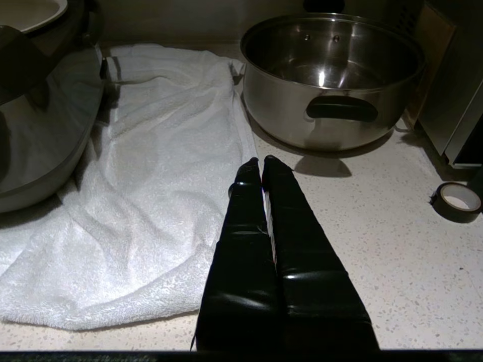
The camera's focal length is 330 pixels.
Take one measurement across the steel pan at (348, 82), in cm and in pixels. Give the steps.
Actual size ≈ 22.4 cm
Opposite edges: (243, 82), (413, 82)
Apparent size = 413 − 243 = 170 px
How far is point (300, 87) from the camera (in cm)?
39.1
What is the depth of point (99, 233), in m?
0.36
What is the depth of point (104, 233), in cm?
36.2
